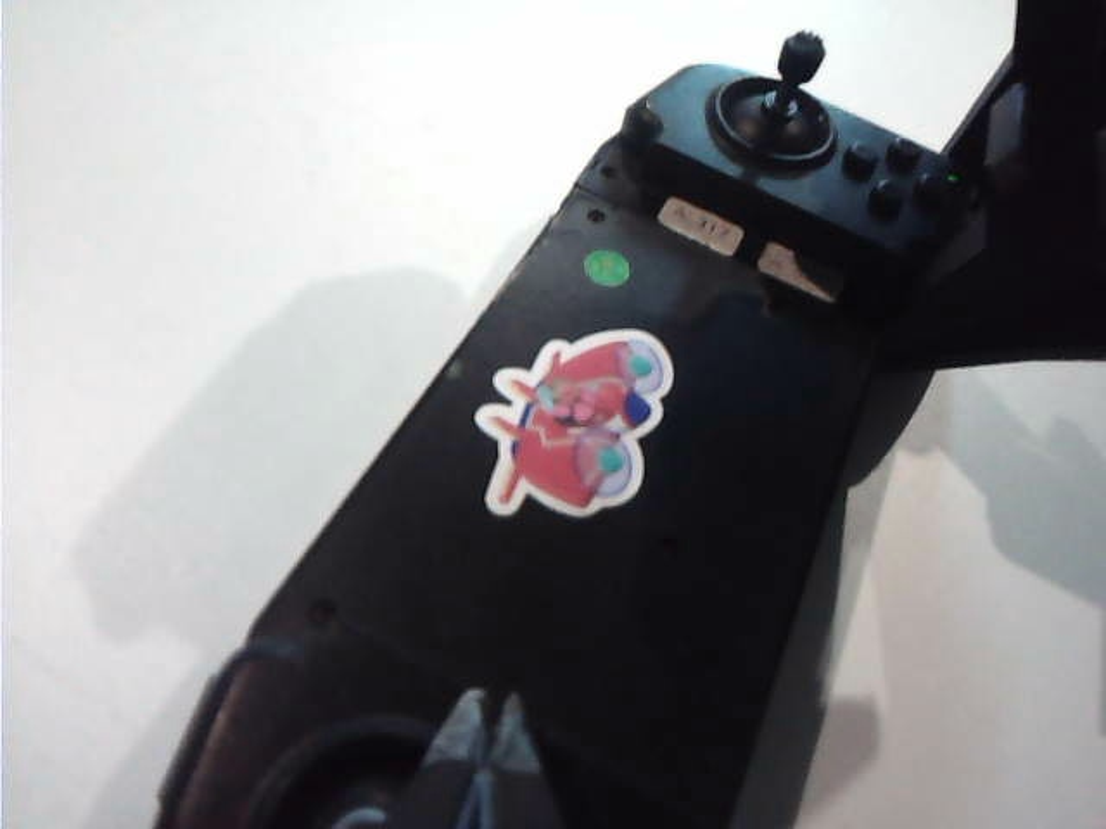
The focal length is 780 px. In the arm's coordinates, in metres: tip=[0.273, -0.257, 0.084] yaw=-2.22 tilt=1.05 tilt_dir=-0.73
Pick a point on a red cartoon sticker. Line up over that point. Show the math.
Red cartoon sticker: at (574, 423)
Where the gripper would land: (466, 783)
Error right in the image ≈ 0.014 m
Error up in the image ≈ 0.059 m
Image right, in the arm's axes = (cos(yaw), sin(yaw)) = (cos(-2.22), sin(-2.22)) = (-0.605, -0.797)
Image up, in the arm's axes = (-sin(yaw), cos(yaw)) = (0.797, -0.605)
Move = error right × image right + error up × image up = 0.014 × (-0.605, -0.797) + 0.059 × (0.797, -0.605) = (0.039, -0.047) m
Goal = tip + move = (0.273, -0.257) + (0.039, -0.047) = (0.312, -0.304) m
Length of the move = √(0.039² + (-0.047)²) = 0.061 m
Lined up before moving (within 0.02 m)? 0.061 ≥ 0.02, so no
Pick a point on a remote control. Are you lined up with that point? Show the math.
Remote control: at (674, 520)
Where the gripper would land: (466, 783)
Error right in the image ≈ 0.033 m
Error up in the image ≈ 0.041 m
Image right, in the arm's axes = (cos(yaw), sin(yaw)) = (cos(-2.22), sin(-2.22)) = (-0.605, -0.797)
Image up, in the arm's axes = (-sin(yaw), cos(yaw)) = (0.797, -0.605)
Move = error right × image right + error up × image up = 0.033 × (-0.605, -0.797) + 0.041 × (0.797, -0.605) = (0.013, -0.051) m
Goal = tip + move = (0.273, -0.257) + (0.013, -0.051) = (0.286, -0.308) m
Length of the move = √(0.013² + (-0.051)²) = 0.053 m
Lined up (within 0.02 m)? 0.053 ≥ 0.02, so no
